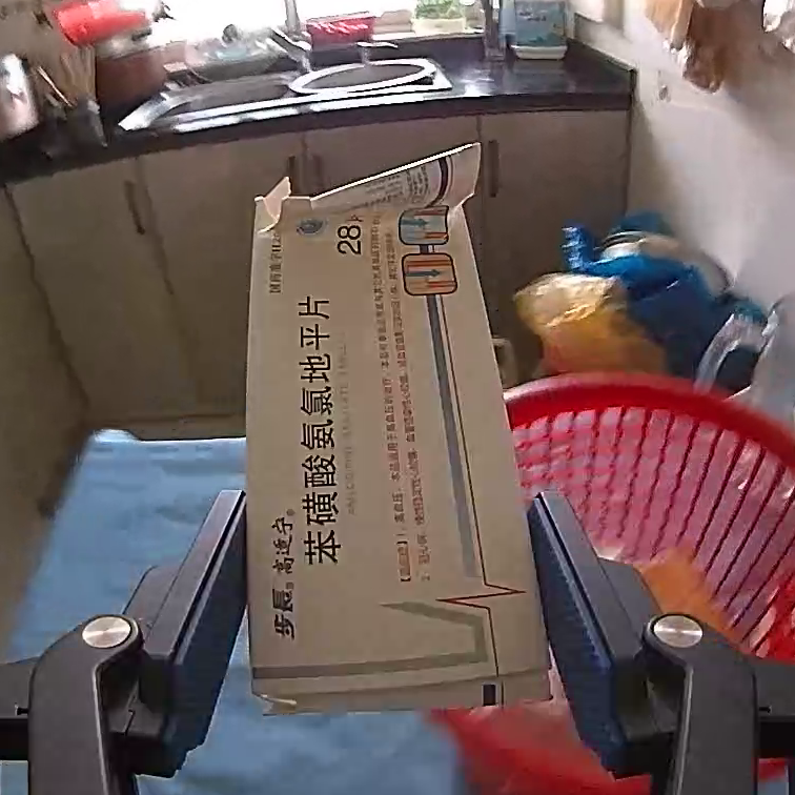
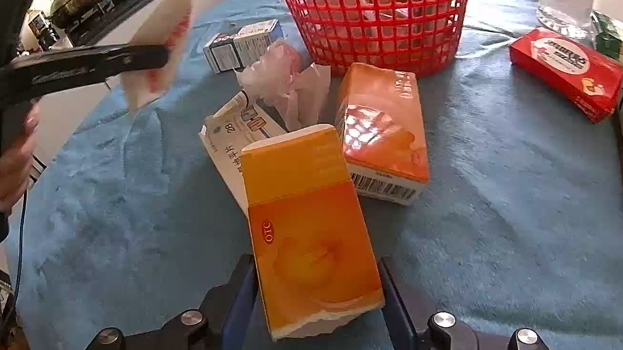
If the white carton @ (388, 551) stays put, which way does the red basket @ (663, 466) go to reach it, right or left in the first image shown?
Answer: Left.
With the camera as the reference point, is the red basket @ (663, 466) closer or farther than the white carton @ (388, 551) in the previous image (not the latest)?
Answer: Farther.
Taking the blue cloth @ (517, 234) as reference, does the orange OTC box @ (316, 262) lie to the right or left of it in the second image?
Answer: Left.
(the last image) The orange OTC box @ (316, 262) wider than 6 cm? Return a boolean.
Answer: False
